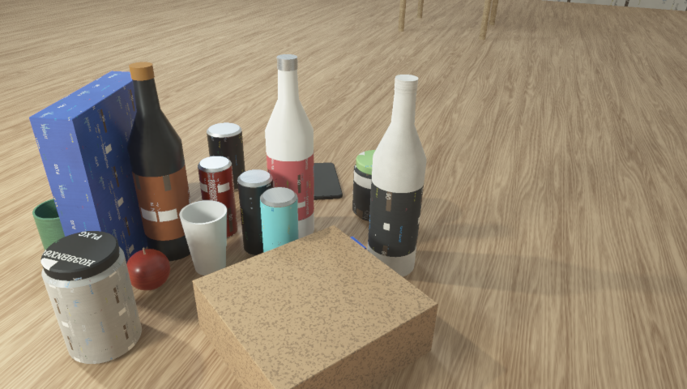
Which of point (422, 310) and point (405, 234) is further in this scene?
point (405, 234)

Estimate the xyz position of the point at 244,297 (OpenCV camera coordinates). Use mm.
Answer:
(-120, 124, 601)

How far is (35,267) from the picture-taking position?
76.8cm

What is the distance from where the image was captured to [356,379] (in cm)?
55.5

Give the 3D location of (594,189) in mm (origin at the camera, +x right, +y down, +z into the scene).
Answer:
(519, -11, 1032)

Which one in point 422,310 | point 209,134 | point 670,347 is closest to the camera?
point 422,310

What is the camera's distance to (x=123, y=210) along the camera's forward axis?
735mm

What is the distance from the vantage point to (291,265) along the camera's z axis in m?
0.657

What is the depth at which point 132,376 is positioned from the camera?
594 mm

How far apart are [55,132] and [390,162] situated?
16.65 inches

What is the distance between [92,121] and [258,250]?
11.87 inches

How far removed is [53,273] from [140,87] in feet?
0.880

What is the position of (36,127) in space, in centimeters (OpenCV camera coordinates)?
(-37.4, -8.2, 60.8)

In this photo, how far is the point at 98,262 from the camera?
55.1 centimetres

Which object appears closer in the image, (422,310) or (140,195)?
(422,310)

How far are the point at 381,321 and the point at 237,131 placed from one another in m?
0.516

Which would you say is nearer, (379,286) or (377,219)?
(379,286)

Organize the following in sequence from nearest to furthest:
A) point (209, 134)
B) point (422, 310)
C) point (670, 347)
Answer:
point (422, 310)
point (670, 347)
point (209, 134)

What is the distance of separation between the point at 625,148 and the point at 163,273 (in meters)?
1.096

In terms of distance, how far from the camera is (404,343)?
58.9cm

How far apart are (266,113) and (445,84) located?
628 millimetres

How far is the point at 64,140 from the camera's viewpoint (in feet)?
2.014

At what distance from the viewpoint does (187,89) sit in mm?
1533
